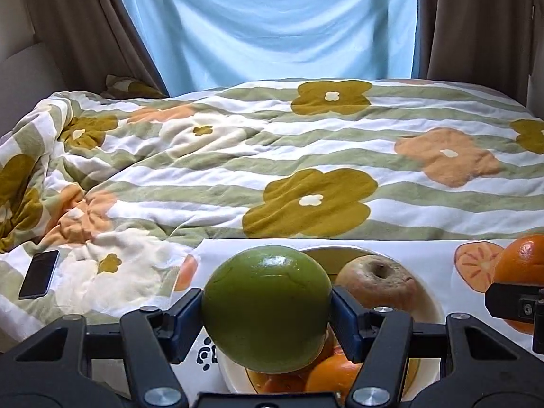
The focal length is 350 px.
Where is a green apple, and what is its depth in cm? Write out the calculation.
Location: (266, 302)
Opposite edges: (201, 301), (328, 316)
Size in pixels = √((328 − 201)² + (316 − 301)²) = 128 px
Physical size ≈ 4.9 cm
Distance = focal length × physical size ÷ size in pixels = 350 × 4.9 ÷ 128 = 13.4 cm
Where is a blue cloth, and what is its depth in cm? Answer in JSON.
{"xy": [229, 17], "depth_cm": 136.6}
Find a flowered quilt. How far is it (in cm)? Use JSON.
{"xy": [121, 186], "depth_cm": 90.9}
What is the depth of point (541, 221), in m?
0.596
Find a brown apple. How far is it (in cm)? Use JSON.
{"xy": [376, 280], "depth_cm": 27.4}
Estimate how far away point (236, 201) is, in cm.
80.0
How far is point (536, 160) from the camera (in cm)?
76.1
